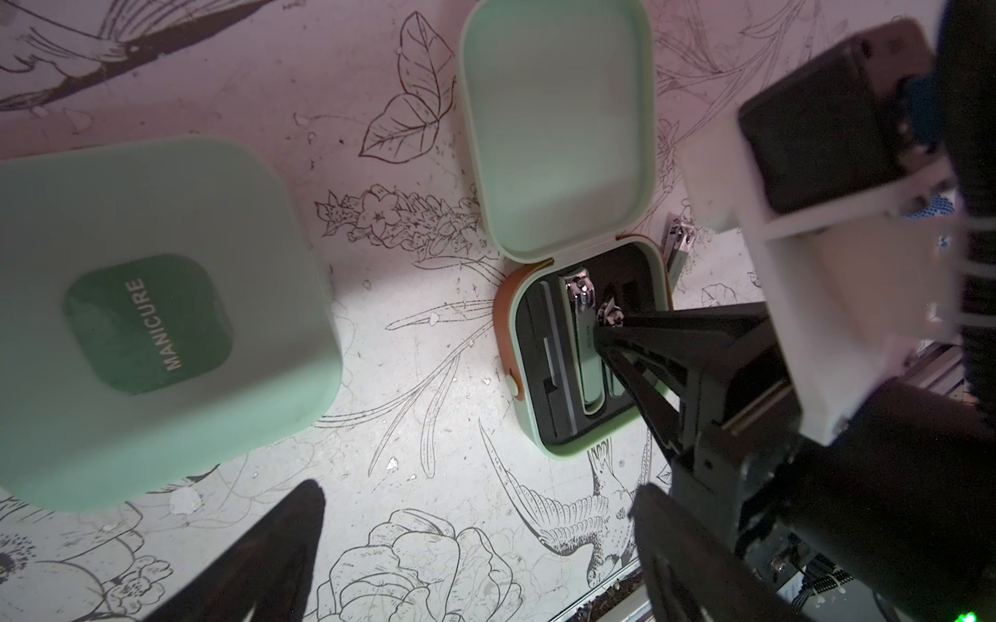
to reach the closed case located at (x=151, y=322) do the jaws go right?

No

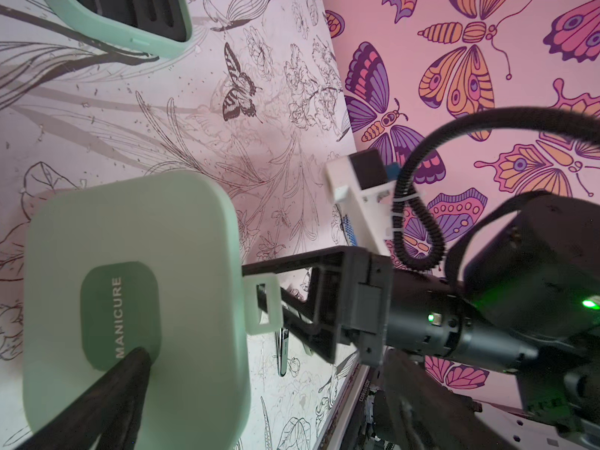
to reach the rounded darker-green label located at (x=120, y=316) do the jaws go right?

No

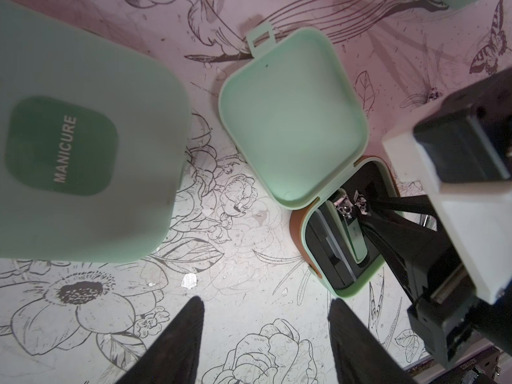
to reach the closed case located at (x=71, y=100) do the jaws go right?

No

